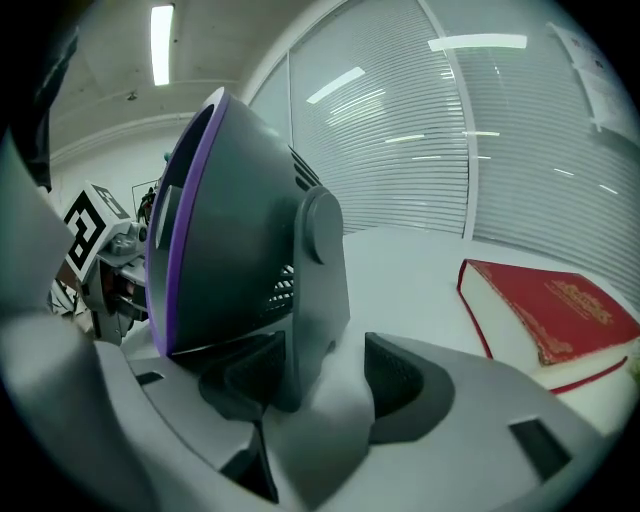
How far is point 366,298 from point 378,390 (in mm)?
121

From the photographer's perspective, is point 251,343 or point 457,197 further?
point 457,197

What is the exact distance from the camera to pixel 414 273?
24.0 cm

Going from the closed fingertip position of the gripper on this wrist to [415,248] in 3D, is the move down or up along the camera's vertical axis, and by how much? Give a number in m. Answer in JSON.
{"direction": "up", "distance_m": 0.084}

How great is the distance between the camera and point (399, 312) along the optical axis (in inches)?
6.20

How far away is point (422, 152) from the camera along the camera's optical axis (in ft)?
1.516

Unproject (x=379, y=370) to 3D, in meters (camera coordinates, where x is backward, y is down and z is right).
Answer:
(-0.075, 0.066, 0.034)

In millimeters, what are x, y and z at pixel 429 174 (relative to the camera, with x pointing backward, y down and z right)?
(-476, -338, 423)

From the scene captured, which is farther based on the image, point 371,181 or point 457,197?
point 371,181

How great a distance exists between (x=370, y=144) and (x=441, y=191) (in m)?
0.399

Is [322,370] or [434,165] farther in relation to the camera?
[434,165]

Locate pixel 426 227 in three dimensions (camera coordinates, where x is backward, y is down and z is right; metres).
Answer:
(-0.552, -0.136, 0.436)

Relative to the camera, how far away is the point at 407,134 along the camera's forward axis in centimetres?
47.4

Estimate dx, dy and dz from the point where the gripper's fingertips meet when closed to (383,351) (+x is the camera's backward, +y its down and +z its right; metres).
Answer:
(0.035, -0.003, 0.040)

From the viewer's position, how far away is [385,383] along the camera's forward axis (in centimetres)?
6.9

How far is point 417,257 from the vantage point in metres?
0.309

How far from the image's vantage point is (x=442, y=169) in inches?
17.02

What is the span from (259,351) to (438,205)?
0.697m

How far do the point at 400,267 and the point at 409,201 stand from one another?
18.27 inches

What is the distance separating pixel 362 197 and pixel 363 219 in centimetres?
11.6

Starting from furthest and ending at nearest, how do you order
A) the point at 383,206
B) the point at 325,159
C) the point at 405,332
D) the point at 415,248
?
the point at 325,159 → the point at 383,206 → the point at 415,248 → the point at 405,332

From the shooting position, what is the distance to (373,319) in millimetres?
152

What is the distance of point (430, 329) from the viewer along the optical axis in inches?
4.96

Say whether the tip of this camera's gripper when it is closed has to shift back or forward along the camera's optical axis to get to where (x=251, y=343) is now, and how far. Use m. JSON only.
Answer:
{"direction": "back", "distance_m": 0.035}

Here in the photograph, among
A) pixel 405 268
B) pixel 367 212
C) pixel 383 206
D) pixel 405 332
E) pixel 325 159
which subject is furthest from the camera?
pixel 325 159

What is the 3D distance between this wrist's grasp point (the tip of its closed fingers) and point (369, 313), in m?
0.082

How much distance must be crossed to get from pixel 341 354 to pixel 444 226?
25.08 inches
